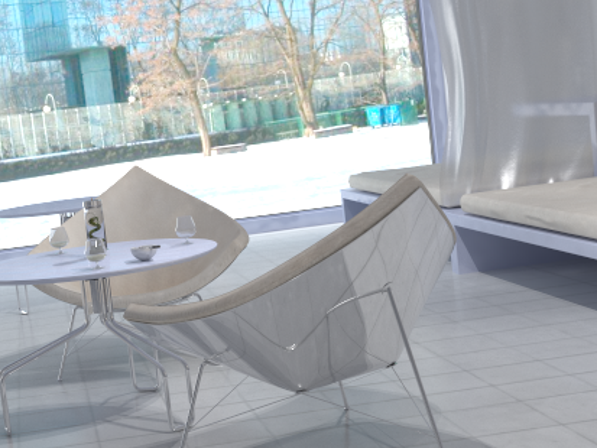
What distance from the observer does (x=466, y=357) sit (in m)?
4.59

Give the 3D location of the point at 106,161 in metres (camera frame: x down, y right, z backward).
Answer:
(-0.53, -1.60, -10.62)

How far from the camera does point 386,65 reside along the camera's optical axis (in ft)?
36.3

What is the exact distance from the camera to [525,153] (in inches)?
255

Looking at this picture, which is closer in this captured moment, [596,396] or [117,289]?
[596,396]

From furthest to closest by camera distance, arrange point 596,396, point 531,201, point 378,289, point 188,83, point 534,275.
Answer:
point 188,83 > point 534,275 > point 531,201 > point 596,396 > point 378,289

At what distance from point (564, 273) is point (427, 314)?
969mm

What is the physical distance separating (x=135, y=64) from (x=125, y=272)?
7060 millimetres

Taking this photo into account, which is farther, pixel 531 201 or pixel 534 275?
pixel 534 275

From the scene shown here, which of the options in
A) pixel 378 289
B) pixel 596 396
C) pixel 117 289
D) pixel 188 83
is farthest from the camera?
pixel 188 83

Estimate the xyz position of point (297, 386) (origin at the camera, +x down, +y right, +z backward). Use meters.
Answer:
(0.42, -0.01, -3.37)

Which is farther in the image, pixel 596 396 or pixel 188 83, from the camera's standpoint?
pixel 188 83

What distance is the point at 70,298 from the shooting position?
478 centimetres

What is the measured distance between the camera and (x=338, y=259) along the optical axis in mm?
3185

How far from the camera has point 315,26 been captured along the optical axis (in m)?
10.9

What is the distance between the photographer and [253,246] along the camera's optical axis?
8509 mm

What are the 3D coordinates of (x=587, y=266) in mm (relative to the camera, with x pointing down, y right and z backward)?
(202, 1348, -6284)

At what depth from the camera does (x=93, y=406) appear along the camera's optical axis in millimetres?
4364

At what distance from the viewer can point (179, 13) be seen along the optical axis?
1066 centimetres

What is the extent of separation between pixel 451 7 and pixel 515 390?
279cm

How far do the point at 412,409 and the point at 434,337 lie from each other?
3.48ft

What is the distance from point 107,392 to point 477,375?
1.29 meters

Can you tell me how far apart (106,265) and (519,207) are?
90.0 inches
